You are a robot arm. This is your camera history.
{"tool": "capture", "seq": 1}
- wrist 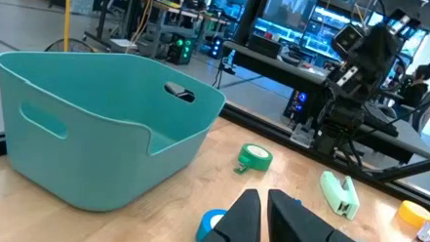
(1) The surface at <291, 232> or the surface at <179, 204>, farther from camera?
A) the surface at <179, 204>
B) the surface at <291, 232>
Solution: A) the surface at <179, 204>
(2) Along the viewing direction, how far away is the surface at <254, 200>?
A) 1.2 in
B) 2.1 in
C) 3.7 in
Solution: C) 3.7 in
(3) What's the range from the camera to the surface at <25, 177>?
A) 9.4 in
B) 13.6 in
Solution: B) 13.6 in
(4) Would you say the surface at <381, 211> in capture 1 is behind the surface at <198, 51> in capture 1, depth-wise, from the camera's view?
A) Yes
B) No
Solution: B) No
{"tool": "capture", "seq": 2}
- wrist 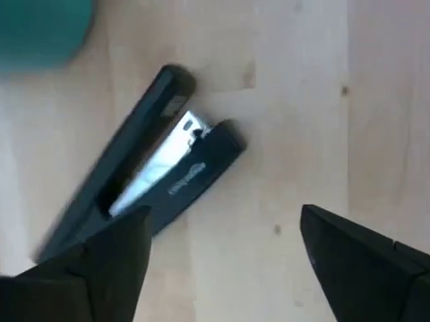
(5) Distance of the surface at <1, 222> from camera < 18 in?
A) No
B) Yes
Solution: B) Yes
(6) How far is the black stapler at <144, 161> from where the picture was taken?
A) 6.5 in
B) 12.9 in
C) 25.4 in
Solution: A) 6.5 in
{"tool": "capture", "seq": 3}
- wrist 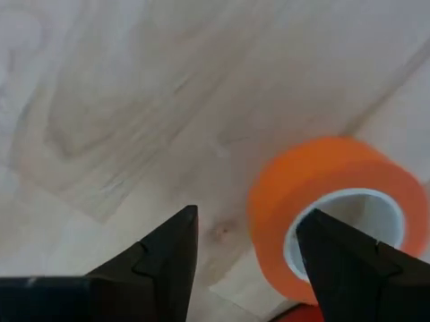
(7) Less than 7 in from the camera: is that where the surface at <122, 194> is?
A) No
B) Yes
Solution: B) Yes
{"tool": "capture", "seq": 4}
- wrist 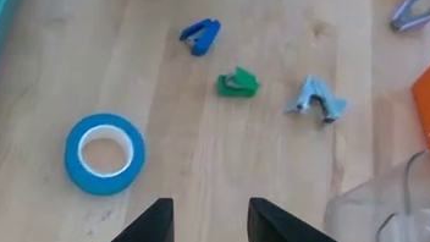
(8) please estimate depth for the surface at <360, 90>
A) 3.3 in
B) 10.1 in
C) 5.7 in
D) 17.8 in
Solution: D) 17.8 in
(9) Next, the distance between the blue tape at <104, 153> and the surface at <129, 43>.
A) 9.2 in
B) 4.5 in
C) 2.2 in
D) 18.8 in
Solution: B) 4.5 in
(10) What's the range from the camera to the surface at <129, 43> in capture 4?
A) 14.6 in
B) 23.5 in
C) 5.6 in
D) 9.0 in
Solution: A) 14.6 in
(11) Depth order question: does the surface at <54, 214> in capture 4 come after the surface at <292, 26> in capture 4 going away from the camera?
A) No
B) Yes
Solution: A) No
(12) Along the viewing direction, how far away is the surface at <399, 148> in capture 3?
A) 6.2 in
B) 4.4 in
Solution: B) 4.4 in
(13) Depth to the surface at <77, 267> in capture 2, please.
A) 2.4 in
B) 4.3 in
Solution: A) 2.4 in
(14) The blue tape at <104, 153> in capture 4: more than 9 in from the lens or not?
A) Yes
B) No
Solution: A) Yes
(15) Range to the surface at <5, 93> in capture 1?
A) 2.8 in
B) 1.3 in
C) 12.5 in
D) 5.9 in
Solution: C) 12.5 in
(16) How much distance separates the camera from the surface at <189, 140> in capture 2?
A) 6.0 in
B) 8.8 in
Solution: A) 6.0 in
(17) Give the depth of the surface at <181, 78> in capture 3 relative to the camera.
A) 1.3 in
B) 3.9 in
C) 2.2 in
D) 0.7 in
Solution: B) 3.9 in
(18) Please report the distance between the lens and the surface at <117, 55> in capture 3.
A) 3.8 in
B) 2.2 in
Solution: A) 3.8 in
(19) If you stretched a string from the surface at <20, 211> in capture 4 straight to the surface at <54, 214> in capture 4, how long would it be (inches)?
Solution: 1.0 in
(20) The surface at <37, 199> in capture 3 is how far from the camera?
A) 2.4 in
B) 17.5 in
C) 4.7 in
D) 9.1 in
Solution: C) 4.7 in
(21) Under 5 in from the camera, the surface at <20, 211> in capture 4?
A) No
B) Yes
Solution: A) No
